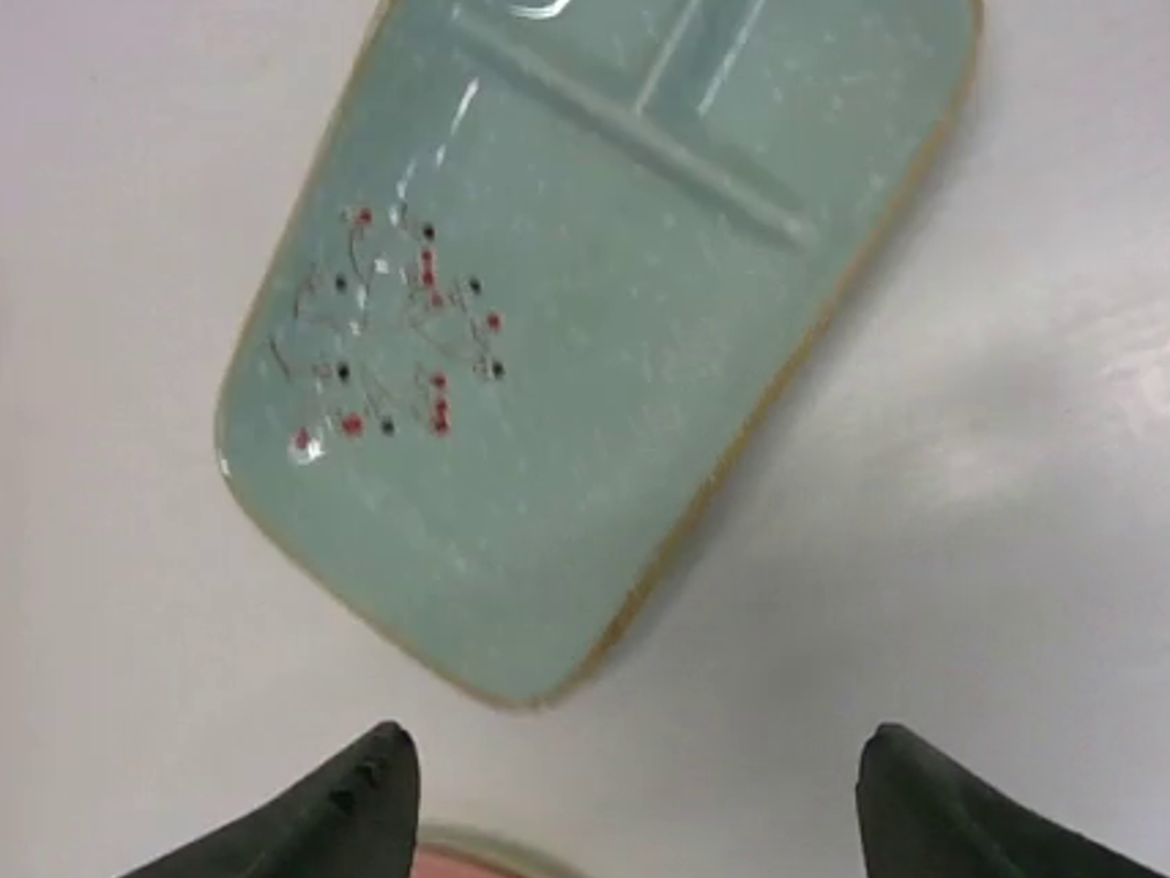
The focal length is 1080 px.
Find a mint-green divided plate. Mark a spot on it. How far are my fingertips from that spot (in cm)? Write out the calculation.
Where the fingertips would meet: pixel (636, 756), depth ≈ 14.9 cm
Mint-green divided plate: pixel (621, 149), depth ≈ 27.4 cm
Ahead = object depth - fingertip depth = 27.4 - 14.9 = 12.5 cm
Right of the fingertips ≈ -0.5 cm
Down from the fingertips ≈ -13.5 cm
Total distance = √(ahead² + right² + down²) = √(12.5² + (-0.5)² + (-13.5)²) = 18.4 cm
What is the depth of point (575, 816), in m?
0.32
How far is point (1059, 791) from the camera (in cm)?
27.7
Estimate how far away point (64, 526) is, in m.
0.37
